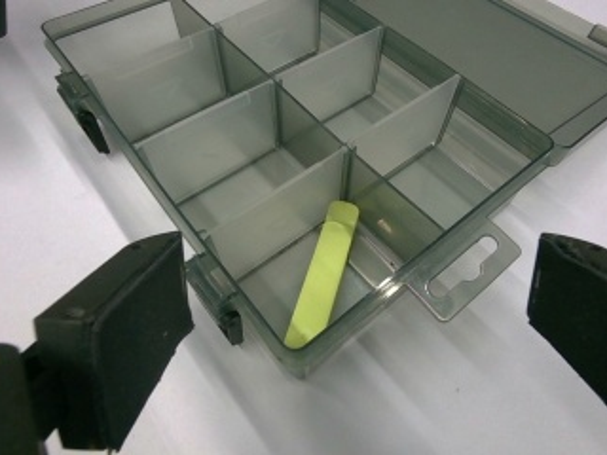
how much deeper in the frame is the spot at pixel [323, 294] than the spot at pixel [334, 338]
~33 millimeters

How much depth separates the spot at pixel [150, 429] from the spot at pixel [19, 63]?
~105 millimeters

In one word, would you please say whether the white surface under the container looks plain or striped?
Plain

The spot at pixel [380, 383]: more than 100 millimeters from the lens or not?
yes

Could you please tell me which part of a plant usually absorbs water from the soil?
The roots

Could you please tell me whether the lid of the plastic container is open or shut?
The lid of the container is open.

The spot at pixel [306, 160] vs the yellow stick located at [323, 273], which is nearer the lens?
the yellow stick located at [323, 273]

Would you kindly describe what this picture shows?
A translucent grey-green plastic organizer with dividers sits open on a white surface, with a flat yellow-green strip in one of its compartments and black gripper fingers at the edges of the view.

